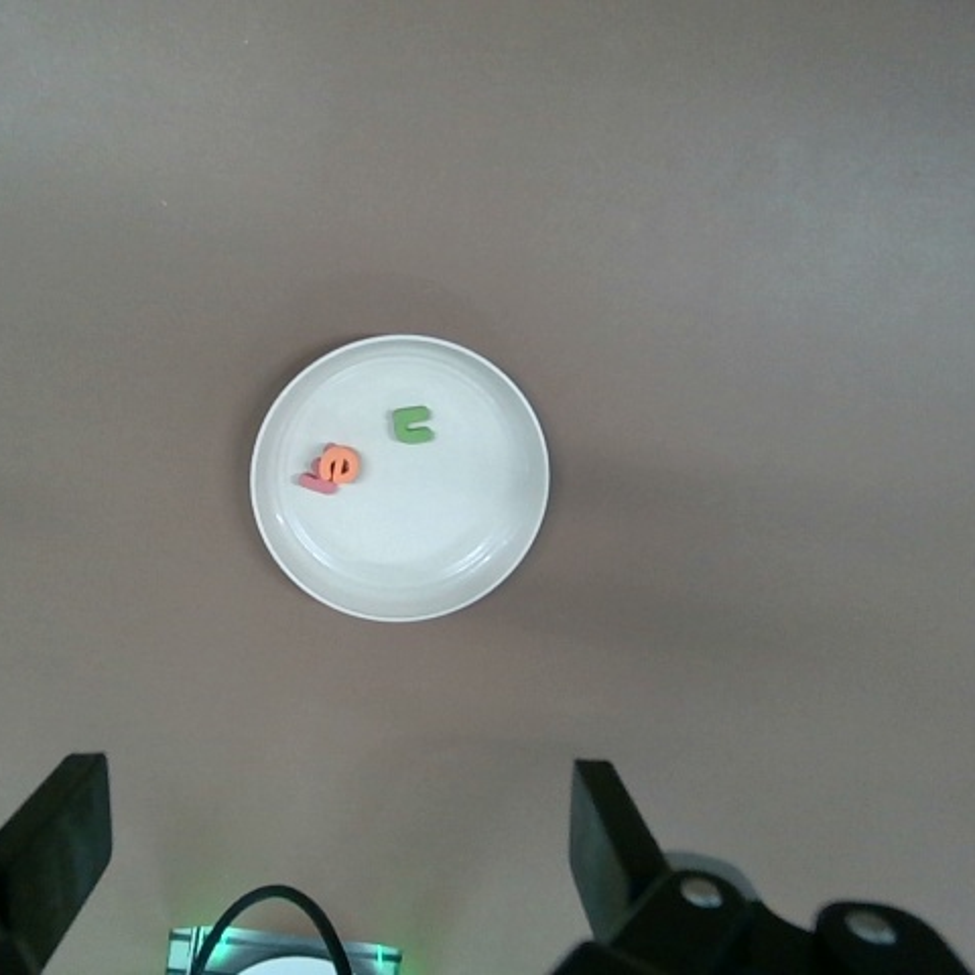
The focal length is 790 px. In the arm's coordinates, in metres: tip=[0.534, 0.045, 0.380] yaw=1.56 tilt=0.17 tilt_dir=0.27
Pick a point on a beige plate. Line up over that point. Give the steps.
Beige plate: pixel (415, 537)
Spot straight below the gripper: (349, 425)
Offset right in the picture ~ 0.044 m
Offset up in the picture ~ -0.082 m
Picture right, in the arm's axes = (cos(yaw), sin(yaw)) = (cos(1.56), sin(1.56)) = (0.011, 1.000)
Picture up, in the arm's axes = (-sin(yaw), cos(yaw)) = (-1.000, 0.011)
Move = offset right * picture right + offset up * picture up = 0.044 * (0.011, 1.000) + (-0.082) * (-1.000, 0.011) = (0.082, 0.043) m
Goal = tip + move = (0.534, 0.045) + (0.082, 0.043) = (0.616, 0.088) m
Distance to move = sqrt(0.082**2 + 0.043**2) = 0.093 m
Lined up to begin with (within 0.02 m)? 0.093 >= 0.02, so no
